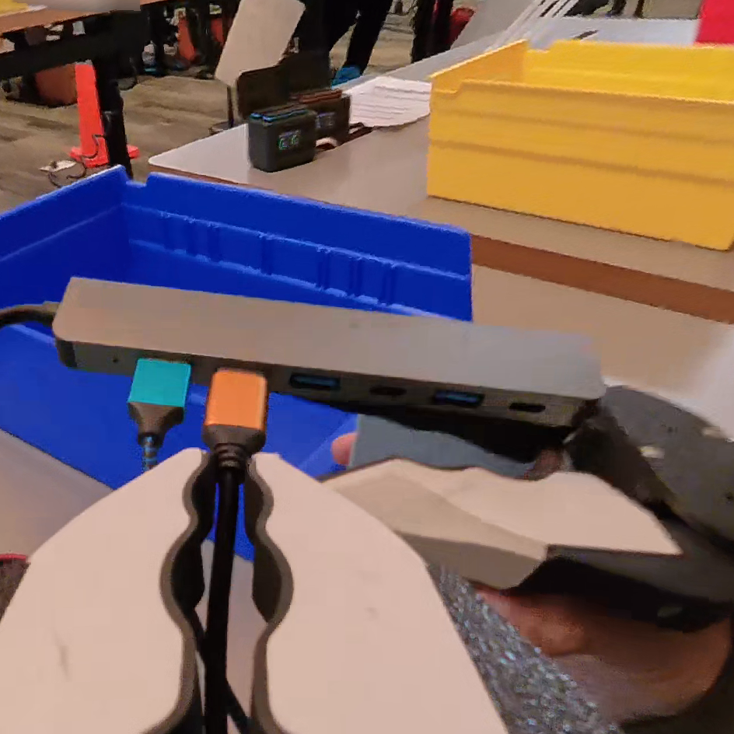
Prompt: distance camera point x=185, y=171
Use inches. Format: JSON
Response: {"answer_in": 30.9}

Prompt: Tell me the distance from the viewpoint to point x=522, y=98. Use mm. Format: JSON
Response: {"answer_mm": 631}

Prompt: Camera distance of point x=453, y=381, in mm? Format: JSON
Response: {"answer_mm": 167}

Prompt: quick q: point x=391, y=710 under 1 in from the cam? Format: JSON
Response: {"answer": false}

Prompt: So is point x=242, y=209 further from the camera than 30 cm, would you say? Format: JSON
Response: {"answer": true}

